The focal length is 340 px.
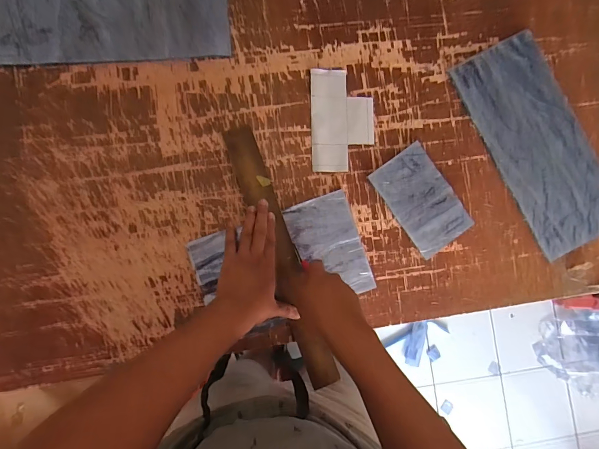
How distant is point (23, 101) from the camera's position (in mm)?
523

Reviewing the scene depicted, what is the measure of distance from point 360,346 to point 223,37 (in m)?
0.515

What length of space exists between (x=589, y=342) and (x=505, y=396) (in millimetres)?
459

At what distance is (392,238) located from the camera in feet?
1.867

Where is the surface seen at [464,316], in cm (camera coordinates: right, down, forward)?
(72.8, 40.4, 149.1)

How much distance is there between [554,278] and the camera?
0.589 meters

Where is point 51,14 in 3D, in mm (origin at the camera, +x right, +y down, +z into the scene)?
(-384, -326, 524)

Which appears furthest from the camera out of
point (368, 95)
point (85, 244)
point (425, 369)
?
point (425, 369)

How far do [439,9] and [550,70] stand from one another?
0.230 meters

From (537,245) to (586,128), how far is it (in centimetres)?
24.7

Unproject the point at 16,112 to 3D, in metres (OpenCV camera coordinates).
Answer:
(-0.436, -0.173, 0.521)

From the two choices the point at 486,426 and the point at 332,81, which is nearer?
the point at 332,81

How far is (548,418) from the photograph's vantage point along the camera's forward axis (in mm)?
1504

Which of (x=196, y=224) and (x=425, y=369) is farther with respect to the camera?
(x=425, y=369)

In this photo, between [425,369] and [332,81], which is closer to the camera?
[332,81]

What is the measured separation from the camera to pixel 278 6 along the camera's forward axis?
0.569m

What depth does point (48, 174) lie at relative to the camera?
0.522 m

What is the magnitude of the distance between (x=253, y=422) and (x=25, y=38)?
64.1 cm

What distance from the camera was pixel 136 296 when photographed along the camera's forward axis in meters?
0.531

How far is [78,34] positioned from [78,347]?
48.6 cm

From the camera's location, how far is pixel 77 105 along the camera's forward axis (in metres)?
0.529

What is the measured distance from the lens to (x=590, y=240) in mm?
597

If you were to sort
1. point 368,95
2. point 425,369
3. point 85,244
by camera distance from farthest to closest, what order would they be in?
point 425,369 > point 368,95 > point 85,244
